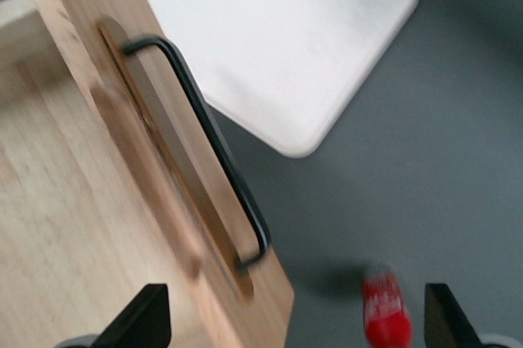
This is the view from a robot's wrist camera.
Say how far the tool tip is from the red bottle. Reply in plain English.
The distance from the fingertips to the red bottle is 326 millimeters.
